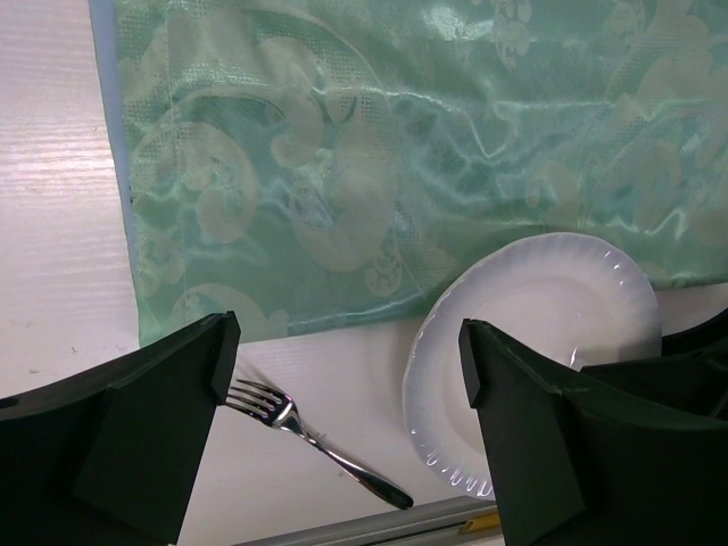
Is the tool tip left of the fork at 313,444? Nope
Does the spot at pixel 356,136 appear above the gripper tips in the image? Yep
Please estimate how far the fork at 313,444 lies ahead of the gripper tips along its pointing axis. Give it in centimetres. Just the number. 3.2
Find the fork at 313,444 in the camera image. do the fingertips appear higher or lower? Higher
